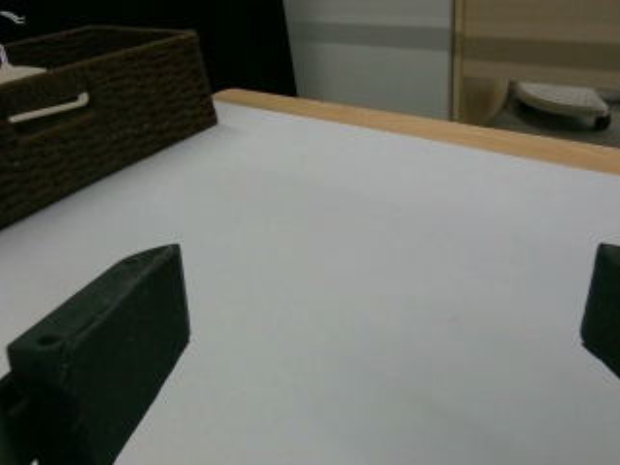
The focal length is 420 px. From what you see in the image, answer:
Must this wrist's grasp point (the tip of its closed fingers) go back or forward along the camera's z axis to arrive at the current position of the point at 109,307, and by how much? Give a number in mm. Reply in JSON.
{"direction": "back", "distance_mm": 40}

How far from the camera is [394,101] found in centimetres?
162.6

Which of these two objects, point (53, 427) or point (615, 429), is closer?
point (53, 427)

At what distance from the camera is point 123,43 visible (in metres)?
0.627

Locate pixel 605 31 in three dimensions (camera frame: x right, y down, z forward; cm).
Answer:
(82.6, -56.2, 110.2)

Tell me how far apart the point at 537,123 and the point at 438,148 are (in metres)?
1.571

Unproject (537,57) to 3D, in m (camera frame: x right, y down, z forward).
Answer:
(0.709, -0.546, 1.247)

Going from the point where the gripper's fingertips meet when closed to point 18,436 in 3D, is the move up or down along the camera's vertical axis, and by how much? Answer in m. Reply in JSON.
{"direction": "down", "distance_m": 0.020}

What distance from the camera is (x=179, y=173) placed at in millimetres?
478

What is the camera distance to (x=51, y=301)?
33.4cm

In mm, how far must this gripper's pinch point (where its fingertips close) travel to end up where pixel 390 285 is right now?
184

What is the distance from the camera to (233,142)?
0.527 m

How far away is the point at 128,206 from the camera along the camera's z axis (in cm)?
43.5

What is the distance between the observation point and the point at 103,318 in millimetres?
69

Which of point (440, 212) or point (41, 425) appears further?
point (440, 212)

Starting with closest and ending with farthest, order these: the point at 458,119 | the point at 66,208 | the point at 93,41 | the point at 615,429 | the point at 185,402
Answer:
the point at 615,429, the point at 185,402, the point at 66,208, the point at 93,41, the point at 458,119

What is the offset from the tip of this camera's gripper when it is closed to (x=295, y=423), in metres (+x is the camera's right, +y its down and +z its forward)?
(-0.026, 0.092, 0.110)

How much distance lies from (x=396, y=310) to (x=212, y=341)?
0.120m

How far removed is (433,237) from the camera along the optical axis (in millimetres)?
322

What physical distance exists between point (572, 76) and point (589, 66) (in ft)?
0.171

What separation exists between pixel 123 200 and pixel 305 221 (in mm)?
204

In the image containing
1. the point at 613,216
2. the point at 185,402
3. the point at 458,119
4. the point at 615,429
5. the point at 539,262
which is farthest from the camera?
the point at 458,119

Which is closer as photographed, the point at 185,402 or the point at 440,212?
the point at 185,402

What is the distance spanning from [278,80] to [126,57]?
52.99 inches

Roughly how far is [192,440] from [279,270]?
0.132 m

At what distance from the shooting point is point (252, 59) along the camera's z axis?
1.605 m

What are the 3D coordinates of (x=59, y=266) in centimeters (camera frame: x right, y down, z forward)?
(-20.9, 2.9, 37.0)
